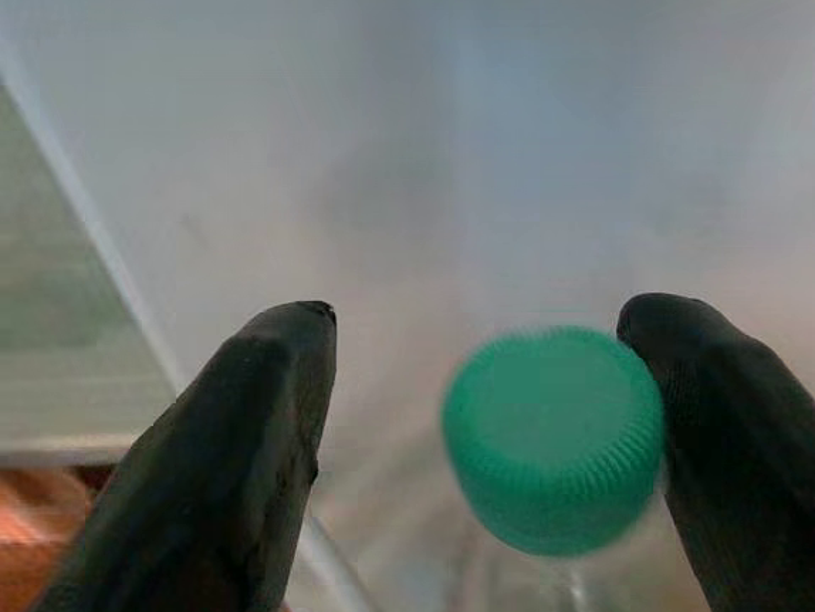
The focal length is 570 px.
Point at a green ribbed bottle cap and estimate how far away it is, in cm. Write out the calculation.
Location: (551, 436)
Edge pixels: (540, 331), (571, 557)
Size in pixels = √((571 - 540)² + (557 - 331)²) = 228 px
Real size ≈ 3.3 cm
Depth = focal length · real size / size in pixels = 570 · 3.3 / 228 = 8.2 cm
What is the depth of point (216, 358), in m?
0.072
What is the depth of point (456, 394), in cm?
8.7
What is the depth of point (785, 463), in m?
0.060
